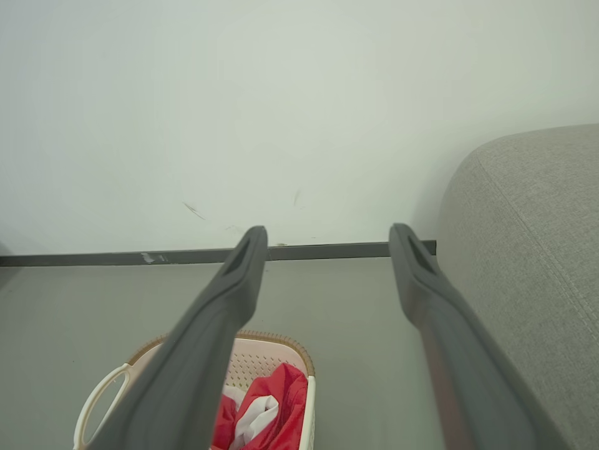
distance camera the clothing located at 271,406 0.398 metres
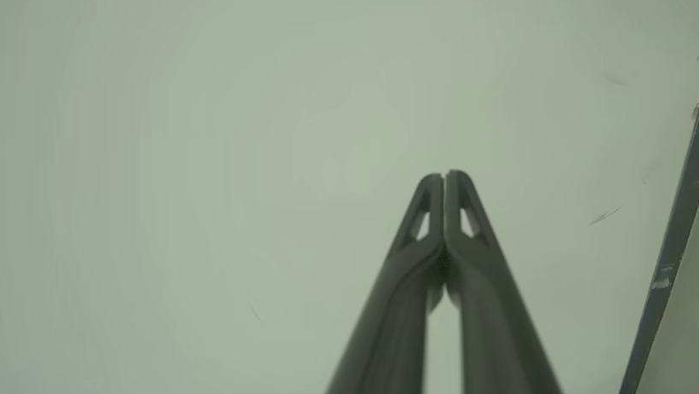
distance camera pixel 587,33 0.480 metres
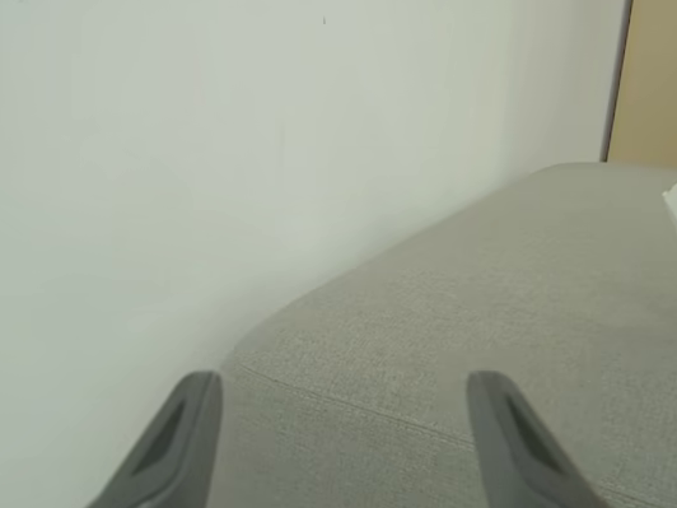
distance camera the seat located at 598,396 0.415 metres
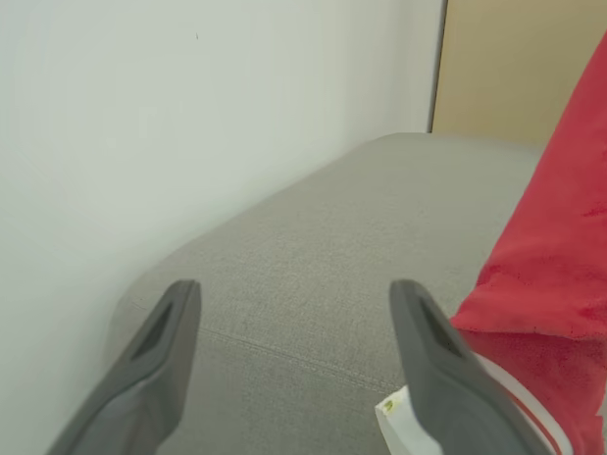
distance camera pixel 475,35 1.619 metres
